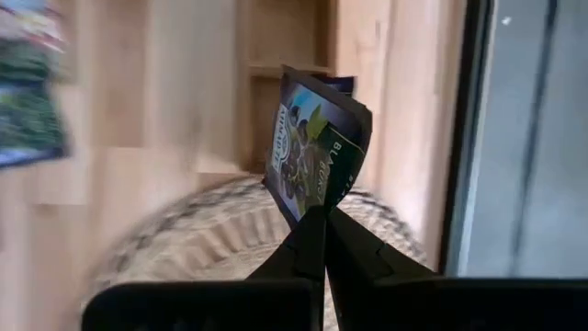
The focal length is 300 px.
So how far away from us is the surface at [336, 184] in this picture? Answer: approximately 10.6 cm
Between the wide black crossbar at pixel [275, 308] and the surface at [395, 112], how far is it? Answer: approximately 31.3 cm
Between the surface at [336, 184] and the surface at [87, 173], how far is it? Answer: approximately 23.1 cm
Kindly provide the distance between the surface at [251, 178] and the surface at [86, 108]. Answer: approximately 14.5 cm
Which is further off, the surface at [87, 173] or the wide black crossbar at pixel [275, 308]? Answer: the surface at [87, 173]
